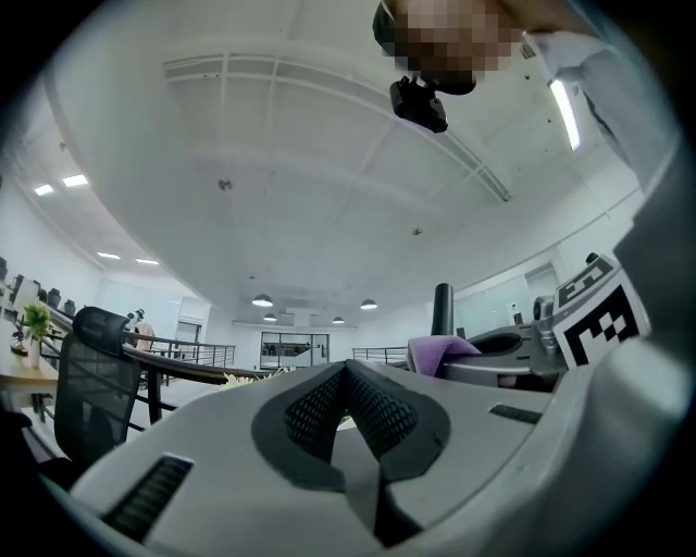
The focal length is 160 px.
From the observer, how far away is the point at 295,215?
9.986 feet

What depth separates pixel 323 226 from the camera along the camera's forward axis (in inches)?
133.38

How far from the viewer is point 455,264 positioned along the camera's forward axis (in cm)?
357.5

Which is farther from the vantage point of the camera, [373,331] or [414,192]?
[373,331]

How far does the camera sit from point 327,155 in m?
2.07

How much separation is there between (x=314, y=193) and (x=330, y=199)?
0.30m

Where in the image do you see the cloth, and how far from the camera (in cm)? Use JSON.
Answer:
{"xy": [442, 350], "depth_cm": 13.6}

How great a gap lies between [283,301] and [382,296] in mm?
4081

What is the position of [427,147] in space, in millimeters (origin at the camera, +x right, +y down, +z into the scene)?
(1157, -1931, 1910)

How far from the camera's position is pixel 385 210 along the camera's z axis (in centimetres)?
307.9

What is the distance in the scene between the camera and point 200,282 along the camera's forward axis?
117.37 inches

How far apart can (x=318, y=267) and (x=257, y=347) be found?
467.5cm

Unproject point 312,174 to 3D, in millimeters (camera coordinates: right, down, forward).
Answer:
(-586, -1644, 2327)

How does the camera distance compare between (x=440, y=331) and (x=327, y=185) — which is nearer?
(x=440, y=331)

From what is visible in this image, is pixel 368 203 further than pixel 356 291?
No

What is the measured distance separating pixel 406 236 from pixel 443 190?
1.39 m

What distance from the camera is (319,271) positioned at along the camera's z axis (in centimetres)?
488.1

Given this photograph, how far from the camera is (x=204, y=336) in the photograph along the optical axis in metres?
3.80
